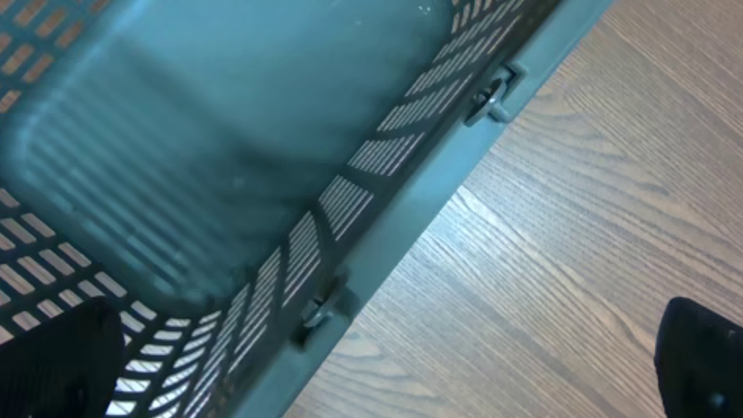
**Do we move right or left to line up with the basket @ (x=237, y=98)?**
left

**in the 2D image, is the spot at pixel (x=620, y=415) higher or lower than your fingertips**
lower

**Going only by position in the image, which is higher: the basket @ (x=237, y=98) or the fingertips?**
the basket @ (x=237, y=98)

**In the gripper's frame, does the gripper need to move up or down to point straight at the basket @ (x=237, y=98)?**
down

